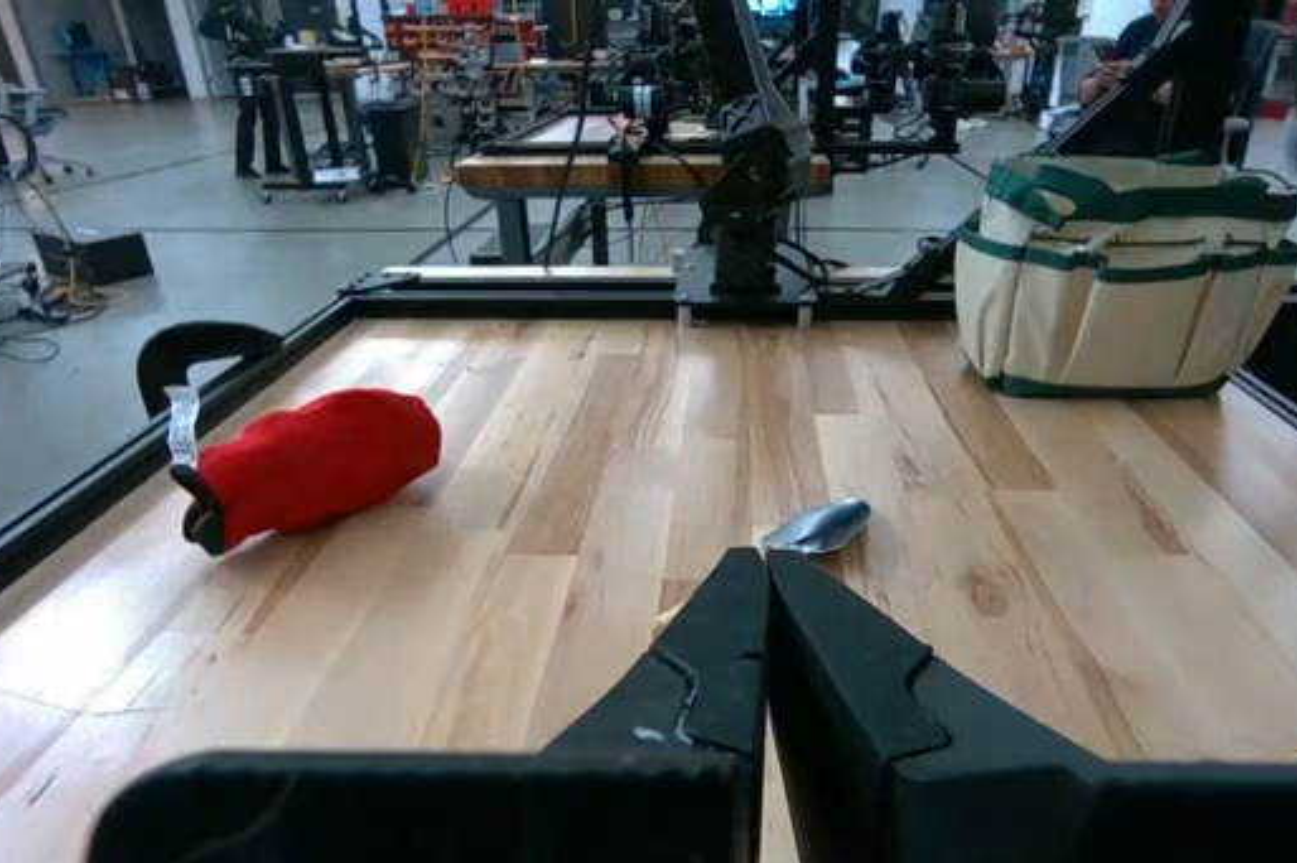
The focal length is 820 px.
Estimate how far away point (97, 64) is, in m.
4.72
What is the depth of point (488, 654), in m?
0.35
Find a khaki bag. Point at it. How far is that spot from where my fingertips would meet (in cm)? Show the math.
Where the fingertips would meet: at (770, 606), depth ≈ 11.0 cm
Khaki bag: at (1124, 273), depth ≈ 52.4 cm
Ahead = object depth − fingertip depth = 52.4 − 11.0 = 41.4 cm
Right of the fingertips ≈ 26.7 cm
Down from the fingertips ≈ -14.1 cm
Straight-line distance = √(ahead² + right² + down²) = √(41.4² + 26.7² + (-14.1)²) = 51.2 cm
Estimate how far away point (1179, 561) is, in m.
0.41
